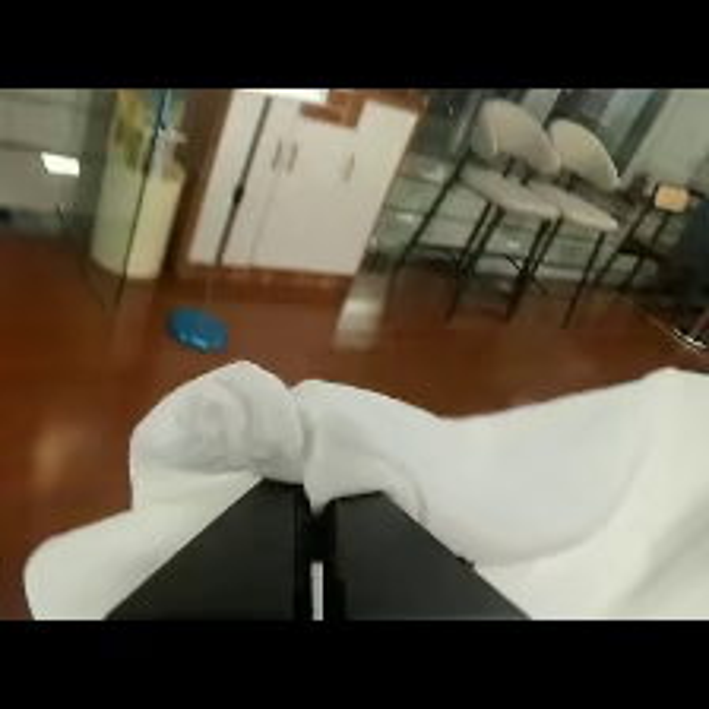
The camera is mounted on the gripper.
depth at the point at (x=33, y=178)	1.34 metres
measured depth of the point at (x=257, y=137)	1.39 metres
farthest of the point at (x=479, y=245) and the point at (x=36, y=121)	the point at (x=479, y=245)
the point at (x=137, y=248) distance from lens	1.38 metres
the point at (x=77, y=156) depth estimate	1.36 metres
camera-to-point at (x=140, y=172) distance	1.30 metres
